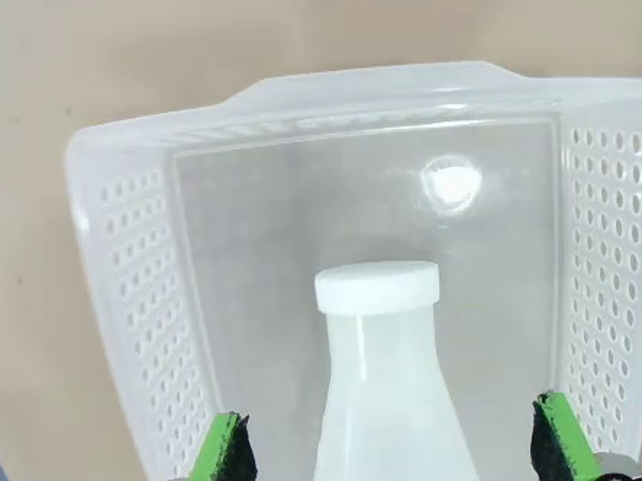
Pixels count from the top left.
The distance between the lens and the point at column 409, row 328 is 20.3 cm.
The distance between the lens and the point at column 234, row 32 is 22.6 cm.
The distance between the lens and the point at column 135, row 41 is 22.7 cm.
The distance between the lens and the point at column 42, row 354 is 26.6 cm.
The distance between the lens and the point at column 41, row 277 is 25.5 cm.
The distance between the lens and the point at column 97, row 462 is 28.4 cm.
